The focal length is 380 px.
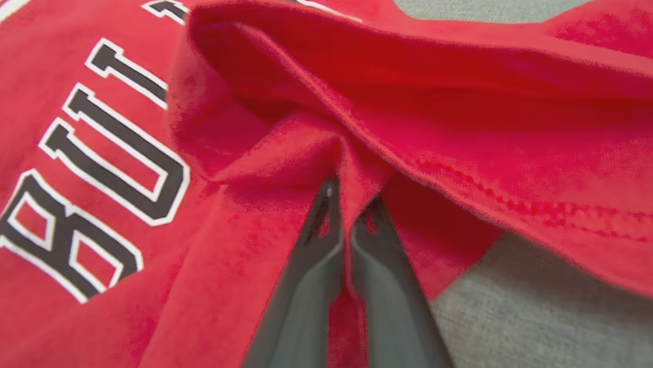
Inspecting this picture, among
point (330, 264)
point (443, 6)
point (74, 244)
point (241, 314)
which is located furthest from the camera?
point (443, 6)

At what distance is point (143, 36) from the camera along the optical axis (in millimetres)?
144

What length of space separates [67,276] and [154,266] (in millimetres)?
37

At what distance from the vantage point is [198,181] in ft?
0.44

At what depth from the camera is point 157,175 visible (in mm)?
136

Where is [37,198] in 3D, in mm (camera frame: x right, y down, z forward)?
(-99, 5, 130)

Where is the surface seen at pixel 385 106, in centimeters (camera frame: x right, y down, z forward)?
(1.6, -2.1, 9.9)

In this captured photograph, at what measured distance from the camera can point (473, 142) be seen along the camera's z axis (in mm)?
97

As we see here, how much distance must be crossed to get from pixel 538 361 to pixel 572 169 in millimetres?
51

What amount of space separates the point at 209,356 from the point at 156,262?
3.6 cm

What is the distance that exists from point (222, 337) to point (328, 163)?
5.2 cm

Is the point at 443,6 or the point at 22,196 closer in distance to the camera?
the point at 22,196

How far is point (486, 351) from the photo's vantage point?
103 mm

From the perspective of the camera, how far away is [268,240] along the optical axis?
4.22 inches

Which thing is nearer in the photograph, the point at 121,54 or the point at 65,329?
the point at 65,329

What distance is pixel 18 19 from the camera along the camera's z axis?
157 mm

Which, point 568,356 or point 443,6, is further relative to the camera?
point 443,6

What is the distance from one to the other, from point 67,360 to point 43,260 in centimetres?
4.1

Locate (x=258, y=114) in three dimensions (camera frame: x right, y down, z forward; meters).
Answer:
(-0.020, -0.021, 0.110)

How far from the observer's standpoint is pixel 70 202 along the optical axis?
0.13 meters

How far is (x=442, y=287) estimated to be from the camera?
0.11 m

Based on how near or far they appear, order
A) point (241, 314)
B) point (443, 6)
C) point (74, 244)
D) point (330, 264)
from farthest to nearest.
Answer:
1. point (443, 6)
2. point (74, 244)
3. point (241, 314)
4. point (330, 264)

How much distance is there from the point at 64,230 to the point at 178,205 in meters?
0.04
